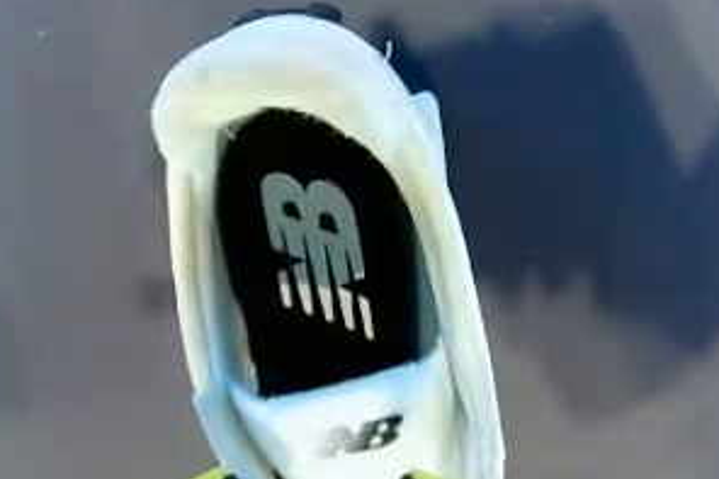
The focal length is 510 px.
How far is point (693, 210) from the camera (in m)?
0.19
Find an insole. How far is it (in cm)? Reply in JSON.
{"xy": [316, 234], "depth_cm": 16.5}
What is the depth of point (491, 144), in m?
0.19
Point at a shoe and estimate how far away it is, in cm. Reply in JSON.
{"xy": [333, 336], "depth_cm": 17.4}
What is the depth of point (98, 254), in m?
0.21
